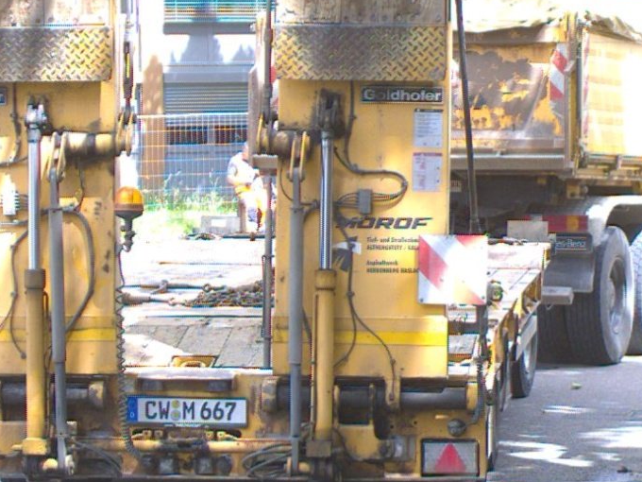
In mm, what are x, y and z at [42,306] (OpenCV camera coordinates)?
(-1139, 266, 13196)

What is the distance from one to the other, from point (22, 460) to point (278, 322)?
2201 mm

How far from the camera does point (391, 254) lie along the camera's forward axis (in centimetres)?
1312

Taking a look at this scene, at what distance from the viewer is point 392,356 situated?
1310 cm

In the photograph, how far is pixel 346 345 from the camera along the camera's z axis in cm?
1305

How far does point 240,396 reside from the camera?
13296mm

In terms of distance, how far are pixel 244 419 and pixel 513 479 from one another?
2246 millimetres

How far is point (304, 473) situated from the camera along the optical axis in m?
13.3

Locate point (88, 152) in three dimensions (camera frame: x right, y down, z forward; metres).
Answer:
(-0.94, -0.35, 13.08)

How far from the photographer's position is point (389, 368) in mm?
13129

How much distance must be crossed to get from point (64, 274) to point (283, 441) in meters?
1.13

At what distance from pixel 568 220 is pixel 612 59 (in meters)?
1.30

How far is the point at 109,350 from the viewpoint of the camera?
523 inches

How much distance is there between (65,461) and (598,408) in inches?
340

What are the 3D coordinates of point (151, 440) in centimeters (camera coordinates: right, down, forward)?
(-70, 82, 1331)

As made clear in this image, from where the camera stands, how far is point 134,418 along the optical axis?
44.0 ft

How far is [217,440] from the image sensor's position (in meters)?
13.3

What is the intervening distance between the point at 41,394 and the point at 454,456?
1715mm
